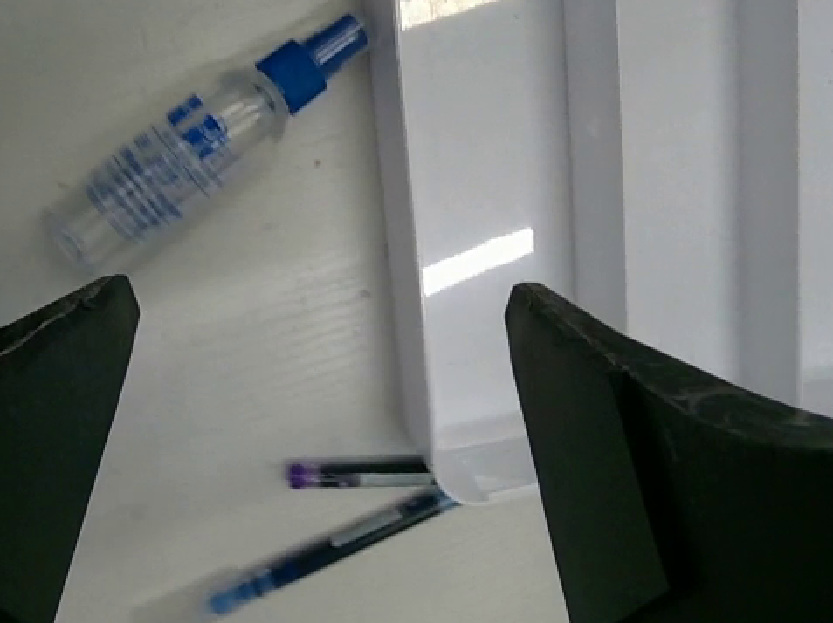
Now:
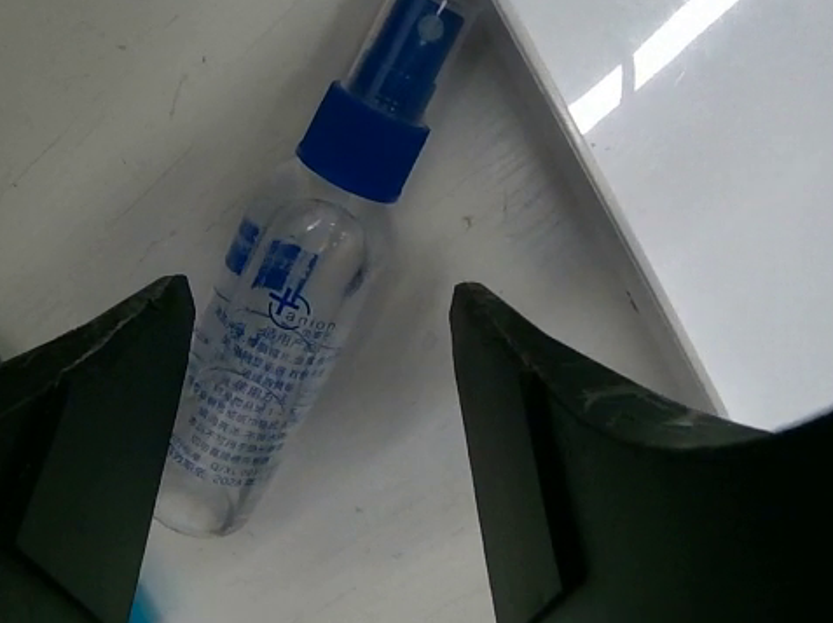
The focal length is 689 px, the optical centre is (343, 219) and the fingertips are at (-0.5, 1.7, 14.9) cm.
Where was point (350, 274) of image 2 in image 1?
[245, 147]
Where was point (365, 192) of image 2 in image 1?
[285, 96]
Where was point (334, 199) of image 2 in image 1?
[269, 90]
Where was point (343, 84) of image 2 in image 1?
[298, 41]
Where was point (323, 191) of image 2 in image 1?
[265, 82]
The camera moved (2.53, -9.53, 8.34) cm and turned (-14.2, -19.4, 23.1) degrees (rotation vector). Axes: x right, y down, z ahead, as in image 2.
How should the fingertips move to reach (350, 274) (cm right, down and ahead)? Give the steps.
In image 1: (245, 147)
Lens distortion: small
With the camera's turn undone = (245, 147) rotated by (14.2, 19.4, -23.1) degrees = (419, -32)
Disparity in y = -32 - 274 = -306 px
Pixels from centre = -32 - 219 = -251 px
Depth = (focal length · move down - pixels from centre · move ahead) / disparity = (689 · (-9.53) - (-251) · 8.34) / (-306) = (-6566.17 - (-2093.34)) / (-306) = -4472.83 / (-306) = 14.6 cm
Right of the camera = (x - centre x) · depth / focal length = (350 - 343) · 14.6 / 689 = 0.1 cm
Down from the camera = (y - centre y) · depth / focal length = (274 - 219) · 14.6 / 689 = 1.2 cm
From the fingertips = (right, down, depth) - fingertips = (0.1, 1.2, 14.6) - (-0.5, 1.7, 14.9) = (0.6, -0.5, -0.3) cm
Between the fingers? yes
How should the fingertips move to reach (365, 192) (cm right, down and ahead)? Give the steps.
In image 1: (285, 96)
Lens distortion: small
With the camera's turn undone = (285, 96) rotated by (14.2, 19.4, -23.1) degrees = (436, -105)
Disparity in y = -105 - 192 = -297 px
Pixels from centre = -105 - 219 = -324 px
Depth = (focal length · move down - pixels from centre · move ahead) / disparity = (689 · (-9.53) - (-324) · 8.34) / (-297) = (-6566.17 - (-2702.16)) / (-297) = -3864.01 / (-297) = 13.0 cm
Right of the camera = (x - centre x) · depth / focal length = (365 - 343) · 13.0 / 689 = 0.4 cm
Down from the camera = (y - centre y) · depth / focal length = (192 - 219) · 13.0 / 689 = -0.5 cm
From the fingertips = (right, down, depth) - fingertips = (0.4, -0.5, 13.0) - (-0.5, 1.7, 14.9) = (0.9, -2.2, -1.9) cm
Between the fingers? no
